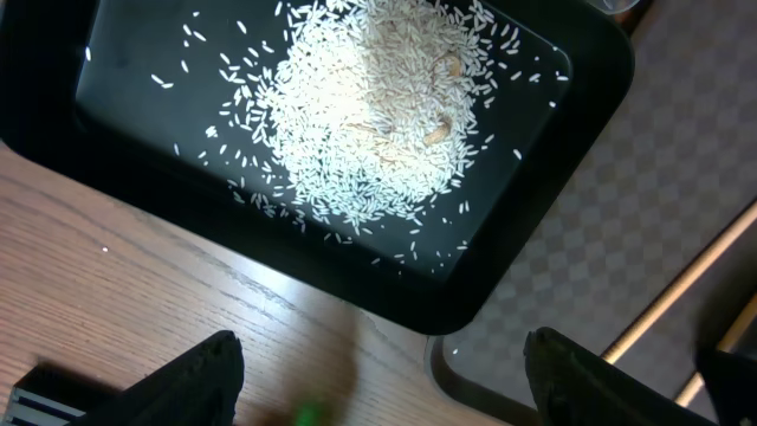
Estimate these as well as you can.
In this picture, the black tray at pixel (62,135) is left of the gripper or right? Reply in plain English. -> Left!
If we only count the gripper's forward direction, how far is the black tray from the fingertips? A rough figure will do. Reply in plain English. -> Roughly 14 centimetres ahead of the tips.
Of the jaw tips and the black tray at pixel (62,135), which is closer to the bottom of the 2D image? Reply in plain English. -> The jaw tips are nearer the bottom of the 2D image than the black tray at pixel (62,135).
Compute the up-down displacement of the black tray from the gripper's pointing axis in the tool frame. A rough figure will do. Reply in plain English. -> Around 2 centimetres up, I think.
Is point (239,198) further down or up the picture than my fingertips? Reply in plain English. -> In the picture, point (239,198) appears further up.
